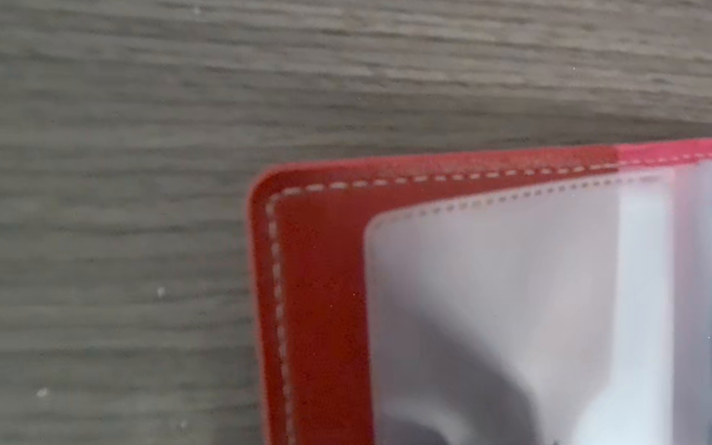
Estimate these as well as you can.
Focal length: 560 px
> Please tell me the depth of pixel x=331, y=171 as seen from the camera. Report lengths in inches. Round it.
4 in
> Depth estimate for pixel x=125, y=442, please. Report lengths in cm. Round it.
10 cm
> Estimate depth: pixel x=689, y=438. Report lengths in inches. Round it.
4 in
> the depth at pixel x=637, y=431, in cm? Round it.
9 cm
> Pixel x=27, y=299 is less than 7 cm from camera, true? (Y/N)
N
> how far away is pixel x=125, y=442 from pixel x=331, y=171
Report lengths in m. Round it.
0.05 m
